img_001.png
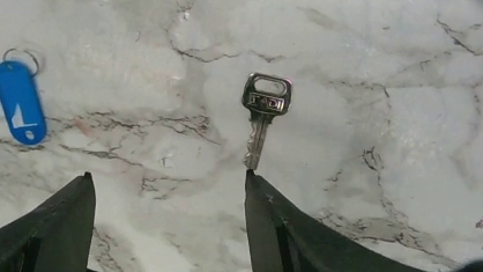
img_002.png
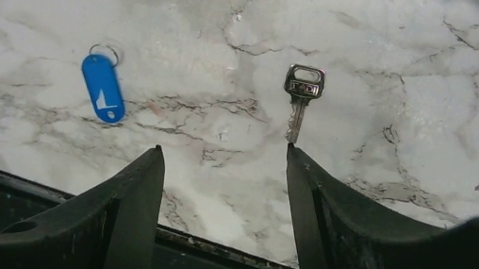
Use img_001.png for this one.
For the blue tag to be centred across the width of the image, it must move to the right.
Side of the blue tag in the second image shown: left.
